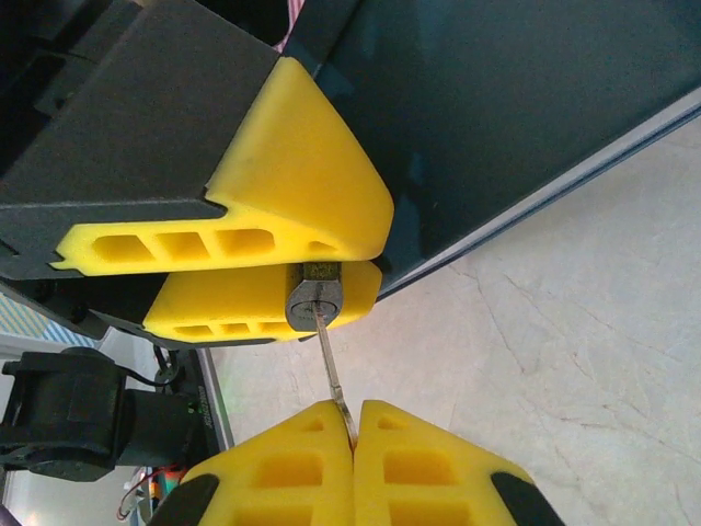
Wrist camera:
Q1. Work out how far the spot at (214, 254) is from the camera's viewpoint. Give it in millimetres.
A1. About 81 millimetres.

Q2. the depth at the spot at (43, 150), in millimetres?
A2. About 66 millimetres.

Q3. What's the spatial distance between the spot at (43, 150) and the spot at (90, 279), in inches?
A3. About 2 inches.

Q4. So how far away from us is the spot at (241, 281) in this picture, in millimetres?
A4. About 120 millimetres.

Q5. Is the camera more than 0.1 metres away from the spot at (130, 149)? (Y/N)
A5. N.

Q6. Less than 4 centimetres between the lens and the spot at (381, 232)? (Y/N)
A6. N.

